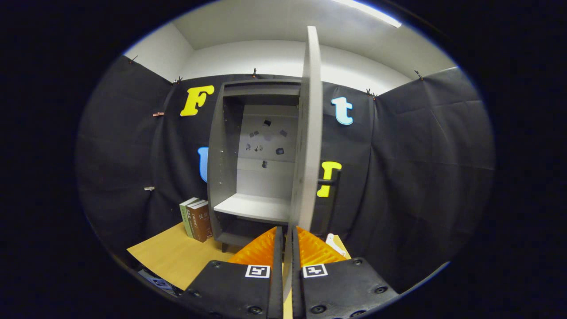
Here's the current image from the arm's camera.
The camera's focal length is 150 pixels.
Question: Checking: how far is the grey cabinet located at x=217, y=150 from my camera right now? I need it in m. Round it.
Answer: ~0.54 m.

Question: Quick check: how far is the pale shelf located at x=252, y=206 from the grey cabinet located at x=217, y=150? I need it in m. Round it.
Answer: ~0.31 m.

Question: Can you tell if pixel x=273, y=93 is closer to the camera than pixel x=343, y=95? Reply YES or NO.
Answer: YES.

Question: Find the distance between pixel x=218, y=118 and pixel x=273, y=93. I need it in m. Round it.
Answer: ~0.25 m.

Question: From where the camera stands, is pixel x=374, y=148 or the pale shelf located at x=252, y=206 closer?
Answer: The pale shelf located at x=252, y=206.

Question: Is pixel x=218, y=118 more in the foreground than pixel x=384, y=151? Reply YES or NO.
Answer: YES.

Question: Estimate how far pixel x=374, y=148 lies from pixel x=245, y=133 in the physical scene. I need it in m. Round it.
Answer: ~1.00 m.

